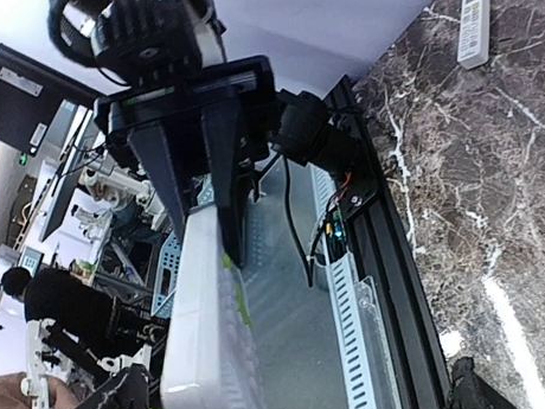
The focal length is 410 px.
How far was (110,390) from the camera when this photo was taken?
8.0 centimetres

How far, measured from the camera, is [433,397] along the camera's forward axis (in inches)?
12.39

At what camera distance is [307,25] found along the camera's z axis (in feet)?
2.085

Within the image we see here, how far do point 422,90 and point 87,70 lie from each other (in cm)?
58.4

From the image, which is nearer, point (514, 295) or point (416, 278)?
point (514, 295)

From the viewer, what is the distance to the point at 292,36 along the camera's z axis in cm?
64.9

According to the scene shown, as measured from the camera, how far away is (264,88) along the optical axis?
219 mm

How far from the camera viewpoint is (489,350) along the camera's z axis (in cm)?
28.9

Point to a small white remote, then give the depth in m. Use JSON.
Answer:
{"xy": [473, 23], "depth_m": 0.427}

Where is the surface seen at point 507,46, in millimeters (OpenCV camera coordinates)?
(270, -181, 389)

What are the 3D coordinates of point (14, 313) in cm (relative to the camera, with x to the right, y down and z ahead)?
(-212.7, 90.7, 281.5)

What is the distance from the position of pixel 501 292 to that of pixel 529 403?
100 mm

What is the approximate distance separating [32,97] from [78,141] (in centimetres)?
15.2

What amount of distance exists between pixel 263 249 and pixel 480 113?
0.436m

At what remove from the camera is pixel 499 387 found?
266mm

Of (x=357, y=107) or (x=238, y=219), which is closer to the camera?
(x=238, y=219)

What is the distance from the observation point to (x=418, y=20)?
57.0 cm

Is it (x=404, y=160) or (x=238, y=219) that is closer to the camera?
(x=238, y=219)
